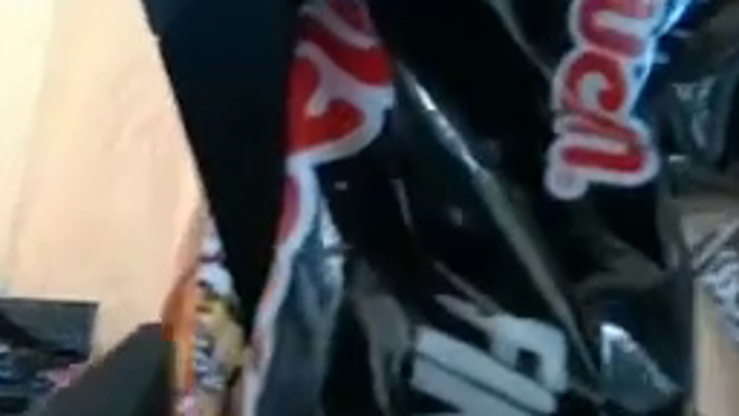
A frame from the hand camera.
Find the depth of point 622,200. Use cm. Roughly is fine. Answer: ~7 cm
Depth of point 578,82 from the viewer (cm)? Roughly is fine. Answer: ~7 cm
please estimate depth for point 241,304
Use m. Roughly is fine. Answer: ~0.09 m
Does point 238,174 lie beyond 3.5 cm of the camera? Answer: yes
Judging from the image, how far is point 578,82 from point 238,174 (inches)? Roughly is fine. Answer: ~1 in
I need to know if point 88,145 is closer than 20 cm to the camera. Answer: no
